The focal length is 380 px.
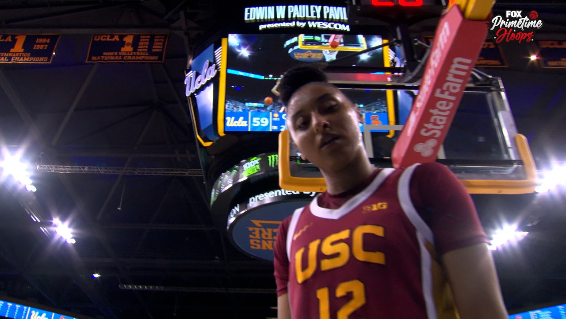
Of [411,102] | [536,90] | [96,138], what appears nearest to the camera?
[411,102]

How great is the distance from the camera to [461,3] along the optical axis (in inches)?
101

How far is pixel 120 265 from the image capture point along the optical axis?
13.2 metres

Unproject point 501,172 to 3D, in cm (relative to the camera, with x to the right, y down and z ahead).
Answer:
(198, 11, 347)

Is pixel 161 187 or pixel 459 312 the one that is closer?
pixel 459 312

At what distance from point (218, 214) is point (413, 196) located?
5.62m

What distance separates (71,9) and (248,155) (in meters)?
5.03

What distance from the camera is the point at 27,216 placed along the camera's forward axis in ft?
38.8

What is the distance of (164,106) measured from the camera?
9.87 metres

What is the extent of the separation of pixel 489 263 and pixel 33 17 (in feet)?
31.5

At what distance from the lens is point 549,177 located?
936 centimetres

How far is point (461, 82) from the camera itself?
2936 mm

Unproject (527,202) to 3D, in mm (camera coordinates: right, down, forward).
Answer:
(6493, 1146, 10188)

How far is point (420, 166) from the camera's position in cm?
140

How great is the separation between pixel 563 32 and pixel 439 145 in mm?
6638

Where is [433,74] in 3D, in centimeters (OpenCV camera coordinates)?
(117, -66, 299)

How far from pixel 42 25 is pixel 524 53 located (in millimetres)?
10158

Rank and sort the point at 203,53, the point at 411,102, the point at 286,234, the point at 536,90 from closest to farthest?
1. the point at 286,234
2. the point at 411,102
3. the point at 203,53
4. the point at 536,90

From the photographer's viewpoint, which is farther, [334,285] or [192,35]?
[192,35]

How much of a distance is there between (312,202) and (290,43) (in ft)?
19.1

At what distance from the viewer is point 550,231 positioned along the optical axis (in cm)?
1102

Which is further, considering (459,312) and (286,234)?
(286,234)

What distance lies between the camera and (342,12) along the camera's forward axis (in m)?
7.50
